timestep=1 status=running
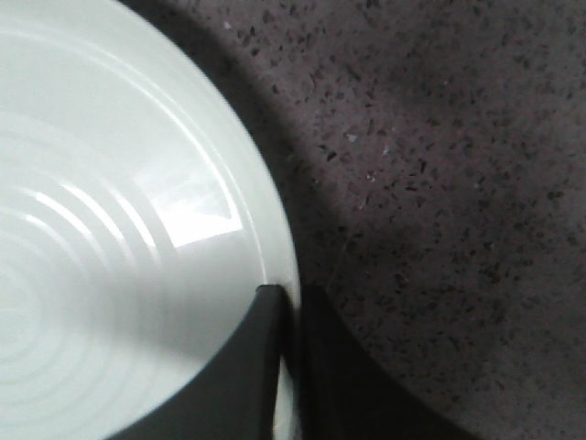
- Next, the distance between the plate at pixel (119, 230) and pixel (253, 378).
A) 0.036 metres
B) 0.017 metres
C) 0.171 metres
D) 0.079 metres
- D) 0.079 metres
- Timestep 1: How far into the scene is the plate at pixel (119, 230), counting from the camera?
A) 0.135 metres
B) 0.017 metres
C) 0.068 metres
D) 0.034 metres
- A) 0.135 metres
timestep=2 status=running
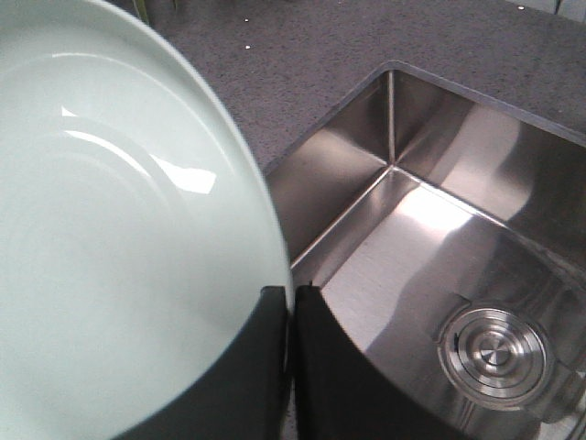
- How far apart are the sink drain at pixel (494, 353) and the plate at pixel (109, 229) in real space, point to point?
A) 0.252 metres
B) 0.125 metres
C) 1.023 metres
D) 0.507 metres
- D) 0.507 metres
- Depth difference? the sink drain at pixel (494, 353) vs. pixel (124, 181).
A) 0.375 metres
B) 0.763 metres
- A) 0.375 metres
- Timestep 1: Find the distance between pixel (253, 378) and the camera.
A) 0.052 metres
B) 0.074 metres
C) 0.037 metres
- B) 0.074 metres
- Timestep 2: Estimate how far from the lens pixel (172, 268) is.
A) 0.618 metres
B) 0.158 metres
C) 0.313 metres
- B) 0.158 metres
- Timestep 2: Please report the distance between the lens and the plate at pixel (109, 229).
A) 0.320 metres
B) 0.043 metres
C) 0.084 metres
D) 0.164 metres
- D) 0.164 metres
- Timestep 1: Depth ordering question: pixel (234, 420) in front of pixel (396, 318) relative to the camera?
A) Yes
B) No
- A) Yes
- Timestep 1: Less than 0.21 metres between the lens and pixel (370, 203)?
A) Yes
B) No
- A) Yes
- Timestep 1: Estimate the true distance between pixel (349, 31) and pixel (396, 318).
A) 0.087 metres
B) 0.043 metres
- A) 0.087 metres
